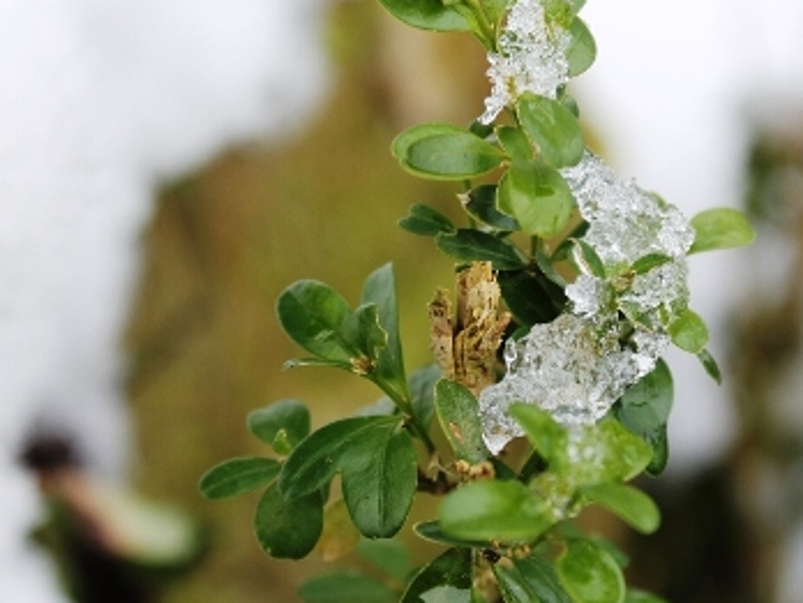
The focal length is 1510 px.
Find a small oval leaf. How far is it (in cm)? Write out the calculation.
Pixel: (494, 514)
Endpoints: (439, 511), (552, 514)
Apparent size = √((552 − 439)² + (514 − 511)²) = 113 px
True size ≈ 1.3 cm
Distance = focal length × true size ÷ apparent size = 1510 × 1.3 ÷ 113 = 17.4 cm
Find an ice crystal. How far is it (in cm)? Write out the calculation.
Pixel: (561, 375)
Endpoints: (481, 412), (640, 350)
Apparent size = √((640 − 481)² + (412 − 350)²) = 171 px
True size ≈ 2.2 cm
Distance = focal length × true size ÷ apparent size = 1510 × 2.2 ÷ 171 = 19.4 cm
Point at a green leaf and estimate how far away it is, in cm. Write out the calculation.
Pixel: (388, 326)
Endpoints: (379, 266), (395, 393)
Apparent size = √((395 − 379)² + (393 − 266)²) = 128 px
True size ≈ 1.8 cm
Distance = focal length × true size ÷ apparent size = 1510 × 1.8 ÷ 128 = 21.2 cm
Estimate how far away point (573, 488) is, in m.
0.176
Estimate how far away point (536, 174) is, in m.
0.183
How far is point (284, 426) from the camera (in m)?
0.212
